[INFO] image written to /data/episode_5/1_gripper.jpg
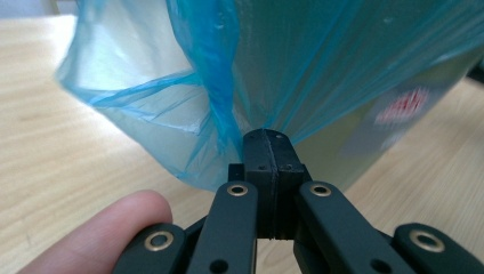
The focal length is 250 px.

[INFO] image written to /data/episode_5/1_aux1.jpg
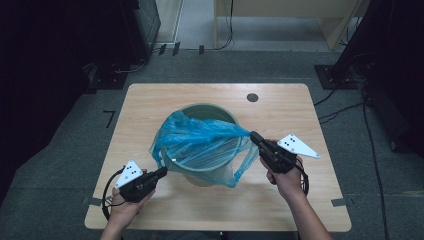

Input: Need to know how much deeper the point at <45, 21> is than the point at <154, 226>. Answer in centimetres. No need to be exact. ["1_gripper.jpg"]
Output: 31
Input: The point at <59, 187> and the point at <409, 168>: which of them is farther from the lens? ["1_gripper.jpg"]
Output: point at <409, 168>
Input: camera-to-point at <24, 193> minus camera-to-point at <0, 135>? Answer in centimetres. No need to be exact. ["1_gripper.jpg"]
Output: -3
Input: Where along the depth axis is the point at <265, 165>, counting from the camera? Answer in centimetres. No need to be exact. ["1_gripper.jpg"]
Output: 8
